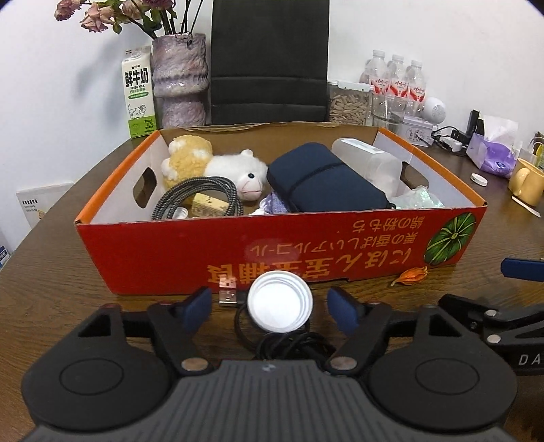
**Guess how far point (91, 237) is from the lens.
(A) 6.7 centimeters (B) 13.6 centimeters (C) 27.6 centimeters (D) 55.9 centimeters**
B

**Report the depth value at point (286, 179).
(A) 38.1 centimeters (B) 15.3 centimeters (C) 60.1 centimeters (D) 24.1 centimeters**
D

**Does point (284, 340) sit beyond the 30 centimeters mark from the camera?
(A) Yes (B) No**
B

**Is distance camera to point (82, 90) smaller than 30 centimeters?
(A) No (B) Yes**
A

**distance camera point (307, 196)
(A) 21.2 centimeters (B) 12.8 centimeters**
A

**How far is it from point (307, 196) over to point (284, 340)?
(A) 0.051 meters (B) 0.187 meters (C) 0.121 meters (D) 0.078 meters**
C

